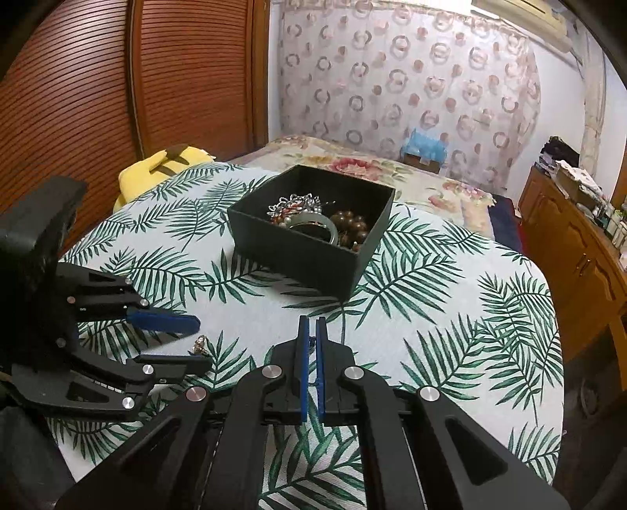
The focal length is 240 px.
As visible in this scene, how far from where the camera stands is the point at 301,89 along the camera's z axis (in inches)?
71.04

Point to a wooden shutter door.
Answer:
(98, 98)

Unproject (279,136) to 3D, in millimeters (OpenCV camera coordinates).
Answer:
(-335, -1303, 2217)

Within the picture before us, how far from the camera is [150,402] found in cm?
13.0

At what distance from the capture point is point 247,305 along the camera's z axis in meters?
0.20

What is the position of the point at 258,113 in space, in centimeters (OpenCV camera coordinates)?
(-36.4, -101.1, 136.8)

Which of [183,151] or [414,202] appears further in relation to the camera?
[414,202]

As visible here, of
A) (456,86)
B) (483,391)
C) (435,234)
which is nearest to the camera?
(483,391)

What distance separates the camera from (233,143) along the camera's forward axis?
1.19 m

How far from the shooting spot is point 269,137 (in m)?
2.22

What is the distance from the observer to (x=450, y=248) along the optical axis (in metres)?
0.26

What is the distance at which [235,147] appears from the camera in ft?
4.00

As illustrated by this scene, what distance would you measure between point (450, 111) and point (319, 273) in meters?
2.06

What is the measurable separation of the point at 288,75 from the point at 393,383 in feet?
8.03

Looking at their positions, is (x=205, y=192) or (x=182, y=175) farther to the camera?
(x=182, y=175)

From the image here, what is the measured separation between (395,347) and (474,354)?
3.04 inches

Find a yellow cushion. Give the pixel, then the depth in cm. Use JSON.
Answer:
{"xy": [156, 168], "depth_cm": 61.1}

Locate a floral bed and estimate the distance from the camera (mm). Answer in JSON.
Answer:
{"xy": [372, 168], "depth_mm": 1172}

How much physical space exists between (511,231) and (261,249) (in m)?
1.16

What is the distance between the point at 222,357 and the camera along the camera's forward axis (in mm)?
166
